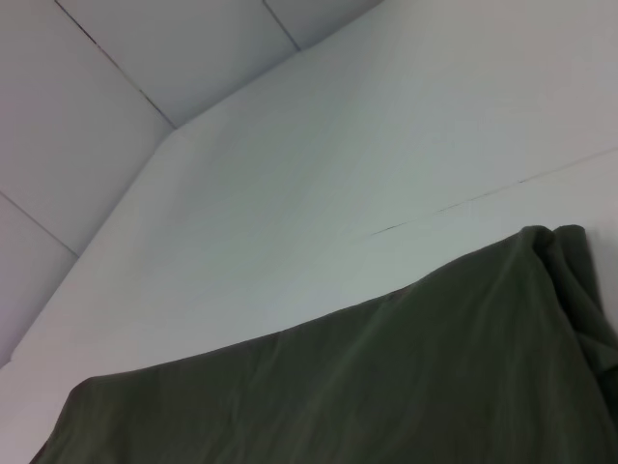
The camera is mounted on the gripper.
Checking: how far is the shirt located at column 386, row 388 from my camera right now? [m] ~0.348 m
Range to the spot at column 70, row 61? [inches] ~44.6 in
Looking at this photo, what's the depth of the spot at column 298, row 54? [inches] ~41.3 in
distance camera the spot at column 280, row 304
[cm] ~49.8 cm
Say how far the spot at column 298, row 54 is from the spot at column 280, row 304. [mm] ~669 mm
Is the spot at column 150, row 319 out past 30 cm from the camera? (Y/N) Y
